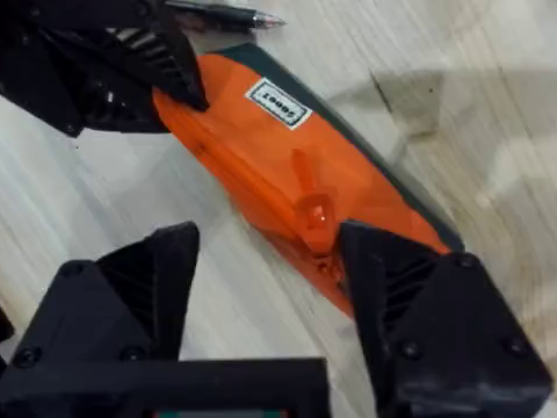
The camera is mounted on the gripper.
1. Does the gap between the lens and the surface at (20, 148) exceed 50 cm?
No.
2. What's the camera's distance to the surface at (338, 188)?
Approx. 23 cm.
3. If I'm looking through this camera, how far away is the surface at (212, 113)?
Approx. 23 cm.
